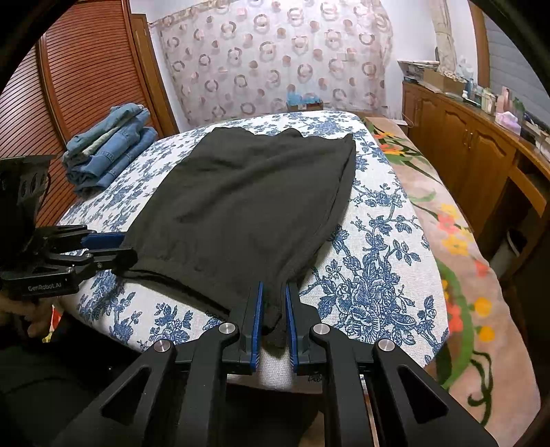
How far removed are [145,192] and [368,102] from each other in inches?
83.16

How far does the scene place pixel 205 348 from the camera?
0.212ft

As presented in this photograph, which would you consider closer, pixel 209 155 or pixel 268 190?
pixel 268 190

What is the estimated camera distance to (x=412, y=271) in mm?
125

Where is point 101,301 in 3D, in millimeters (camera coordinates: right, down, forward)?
(-167, 63, 157)

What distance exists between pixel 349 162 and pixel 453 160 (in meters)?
1.40

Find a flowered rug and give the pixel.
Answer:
[463, 275]

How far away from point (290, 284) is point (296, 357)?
0.168 ft

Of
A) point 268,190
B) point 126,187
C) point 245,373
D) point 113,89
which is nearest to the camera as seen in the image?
point 245,373

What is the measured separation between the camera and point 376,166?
216mm

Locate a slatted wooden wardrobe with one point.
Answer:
(86, 69)

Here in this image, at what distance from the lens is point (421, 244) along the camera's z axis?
0.14m

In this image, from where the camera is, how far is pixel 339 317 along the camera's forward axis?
0.12 m

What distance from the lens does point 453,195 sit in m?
1.06

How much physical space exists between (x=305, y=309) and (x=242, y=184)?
0.500 ft

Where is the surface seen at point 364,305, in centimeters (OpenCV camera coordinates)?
(5.4, 4.1, 11.9)

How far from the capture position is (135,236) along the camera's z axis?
191 millimetres

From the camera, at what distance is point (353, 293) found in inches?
4.96
